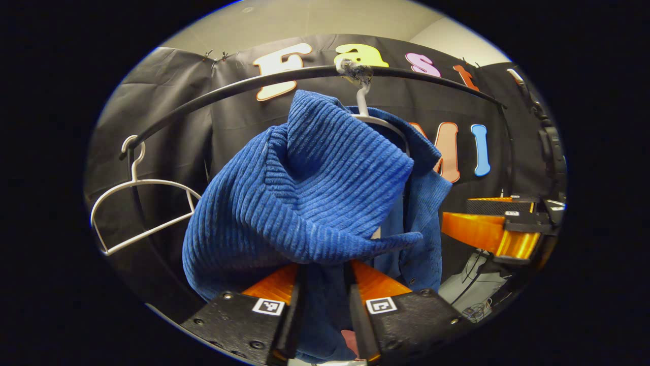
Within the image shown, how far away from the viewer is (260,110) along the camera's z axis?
527mm

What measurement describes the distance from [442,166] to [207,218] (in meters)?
0.685

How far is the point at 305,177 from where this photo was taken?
10.3 cm

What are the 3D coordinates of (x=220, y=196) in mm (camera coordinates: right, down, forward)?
(-58, 6, 76)

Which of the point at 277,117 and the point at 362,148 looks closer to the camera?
the point at 362,148

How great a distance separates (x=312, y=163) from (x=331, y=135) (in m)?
0.024

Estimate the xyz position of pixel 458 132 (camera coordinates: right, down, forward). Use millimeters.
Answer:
(567, -259, 479)

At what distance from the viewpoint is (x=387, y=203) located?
3.41 inches

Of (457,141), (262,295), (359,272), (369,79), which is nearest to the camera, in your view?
(262,295)

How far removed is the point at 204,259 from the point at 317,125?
124mm

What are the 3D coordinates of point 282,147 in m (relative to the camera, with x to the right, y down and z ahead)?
(-0.027, -0.028, 0.096)

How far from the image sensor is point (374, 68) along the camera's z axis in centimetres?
13.7

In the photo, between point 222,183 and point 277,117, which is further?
point 277,117

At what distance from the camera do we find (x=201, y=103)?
12.0cm

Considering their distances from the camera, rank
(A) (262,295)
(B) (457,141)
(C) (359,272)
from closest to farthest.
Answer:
1. (A) (262,295)
2. (C) (359,272)
3. (B) (457,141)

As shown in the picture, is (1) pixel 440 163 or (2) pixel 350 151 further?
(1) pixel 440 163

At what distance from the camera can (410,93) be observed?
1.562ft

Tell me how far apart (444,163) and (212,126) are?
940 millimetres

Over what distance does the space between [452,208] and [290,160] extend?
0.728 metres

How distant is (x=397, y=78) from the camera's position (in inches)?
18.53

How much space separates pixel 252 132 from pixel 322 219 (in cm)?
58.5

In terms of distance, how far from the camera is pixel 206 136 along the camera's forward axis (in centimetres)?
48.7

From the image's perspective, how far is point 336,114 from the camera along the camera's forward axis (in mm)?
93
